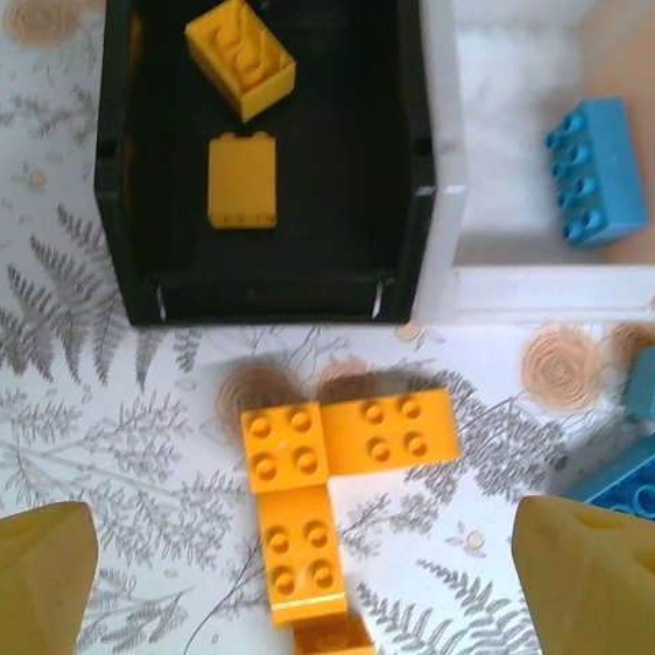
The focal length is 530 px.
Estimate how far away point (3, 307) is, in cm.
25.5
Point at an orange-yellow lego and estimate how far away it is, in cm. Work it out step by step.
Position in the image: (388, 433)
Edge pixels: (385, 398), (395, 468)
Span in the image = √((395 − 385)² + (468 − 398)²) = 71 px
Real span ≈ 3.0 cm
Depth = focal length × real span ÷ span in the image = 530 × 3.0 ÷ 71 = 22.4 cm
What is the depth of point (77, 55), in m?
0.280
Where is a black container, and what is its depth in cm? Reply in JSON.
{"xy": [339, 258], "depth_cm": 26.1}
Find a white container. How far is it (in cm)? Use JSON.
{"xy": [512, 62], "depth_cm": 28.4}
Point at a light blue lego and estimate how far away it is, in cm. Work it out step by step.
Position in the image: (599, 198)
Edge pixels: (581, 104), (609, 242)
Span in the image = √((609 − 581)² + (242 − 104)²) = 141 px
Real span ≈ 6.7 cm
Depth = focal length × real span ÷ span in the image = 530 × 6.7 ÷ 141 = 25.2 cm
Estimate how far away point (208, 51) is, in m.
0.253
